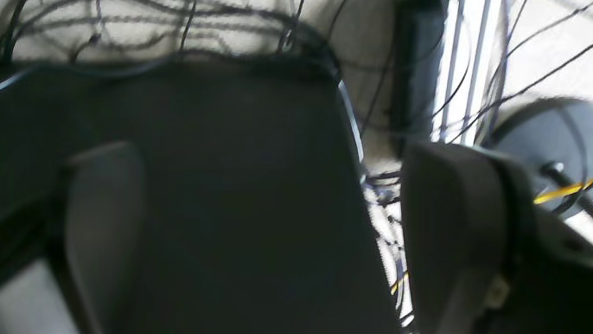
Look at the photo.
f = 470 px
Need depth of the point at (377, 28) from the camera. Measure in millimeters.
Around 633 mm
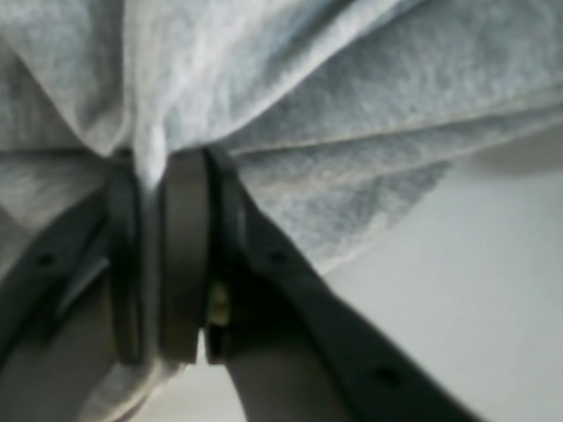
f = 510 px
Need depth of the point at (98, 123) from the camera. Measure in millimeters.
Around 109 mm
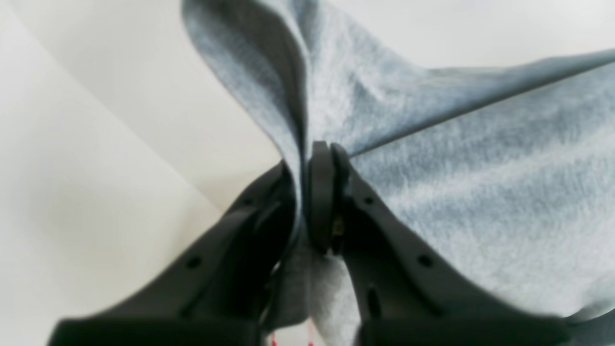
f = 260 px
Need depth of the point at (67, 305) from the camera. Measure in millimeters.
Around 462 mm
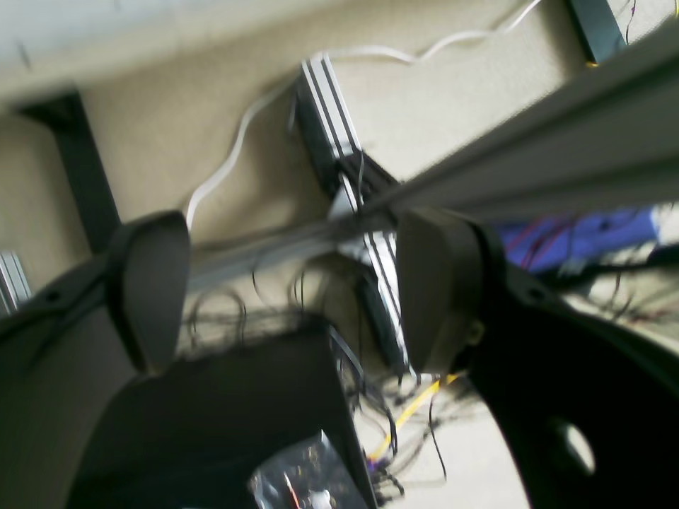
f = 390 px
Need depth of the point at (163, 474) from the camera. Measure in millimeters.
Around 388 mm
